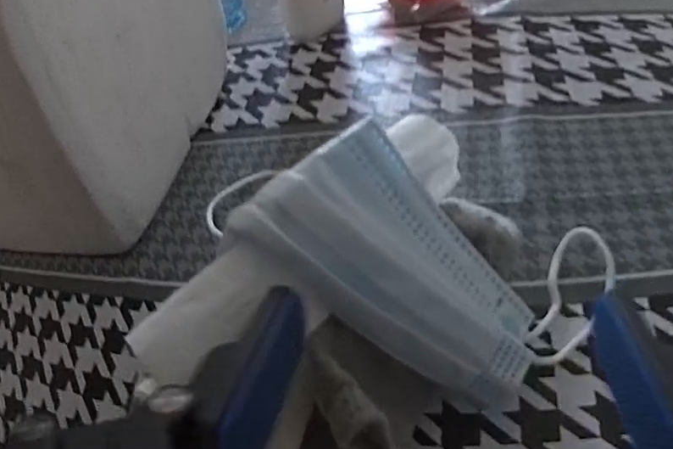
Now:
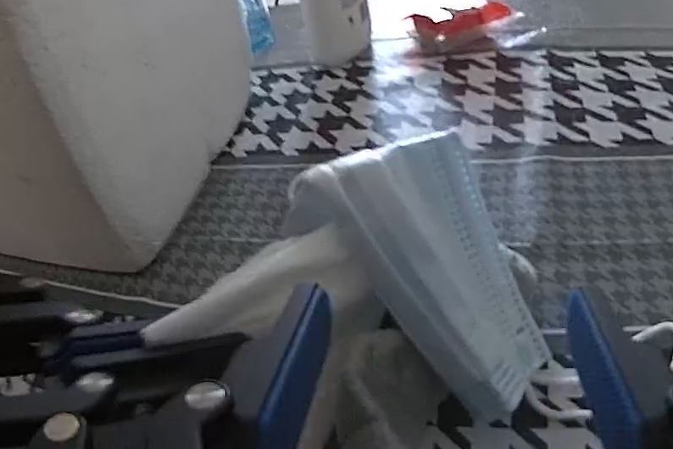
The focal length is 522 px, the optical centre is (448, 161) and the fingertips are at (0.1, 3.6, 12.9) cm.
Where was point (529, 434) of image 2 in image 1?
[537, 385]
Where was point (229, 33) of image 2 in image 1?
[204, 10]
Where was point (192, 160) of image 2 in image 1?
[173, 138]
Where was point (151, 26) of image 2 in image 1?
[128, 2]
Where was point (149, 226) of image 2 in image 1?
[134, 203]
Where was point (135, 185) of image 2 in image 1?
[118, 164]
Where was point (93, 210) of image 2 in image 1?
[78, 190]
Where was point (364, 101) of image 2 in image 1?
[343, 72]
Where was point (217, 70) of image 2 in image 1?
[194, 48]
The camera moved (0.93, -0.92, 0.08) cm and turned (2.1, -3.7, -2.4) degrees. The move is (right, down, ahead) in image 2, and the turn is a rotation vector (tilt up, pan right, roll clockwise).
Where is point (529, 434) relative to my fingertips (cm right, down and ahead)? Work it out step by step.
Match in image 1: (537, 385)
Lens distortion: too large to triangulate
Depth: about 15.0 cm
Right of the camera: about 2.6 cm
Down from the camera: about 8.8 cm
Offset = (right, down, depth) - fingertips = (2.6, 8.8, 15.0) - (0.1, 3.6, 12.9) = (2.5, 5.2, 2.1) cm
Between the fingers? no
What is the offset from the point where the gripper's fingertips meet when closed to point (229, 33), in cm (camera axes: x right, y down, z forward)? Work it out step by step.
Match in image 1: (204, 10)
Lens distortion: too large to triangulate
Depth: about 30.4 cm
Right of the camera: about -14.0 cm
Down from the camera: about -8.1 cm
Offset = (right, down, depth) - fingertips = (-14.0, -8.1, 30.4) - (0.1, 3.6, 12.9) = (-14.1, -11.7, 17.5) cm
Between the fingers? no
